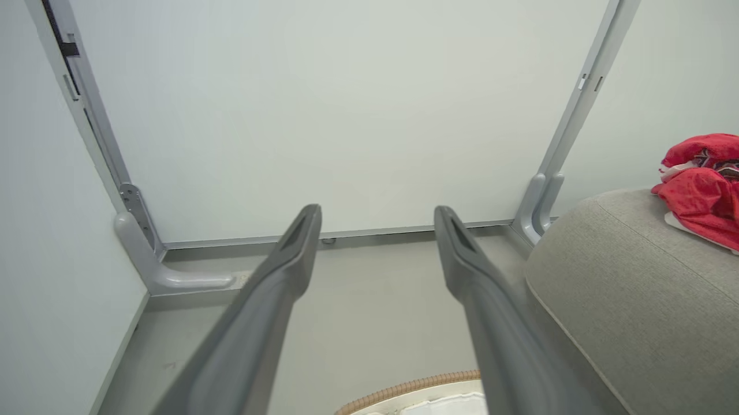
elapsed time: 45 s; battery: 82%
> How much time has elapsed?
45 seconds
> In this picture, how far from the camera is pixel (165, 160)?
52.3 cm
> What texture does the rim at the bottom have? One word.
Ribbed
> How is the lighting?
The scene is evenly and brightly lit, with only soft shadows.
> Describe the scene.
Two grey gripper fingers reach over a plain grey floor toward pale white panels held by grey metal supports. On the right is a rounded grey upholstered piece with crumpled red fabric on top. Part of a round object with a tan ribbed rim and something white inside shows at the bottom edge.
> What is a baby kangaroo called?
A joey
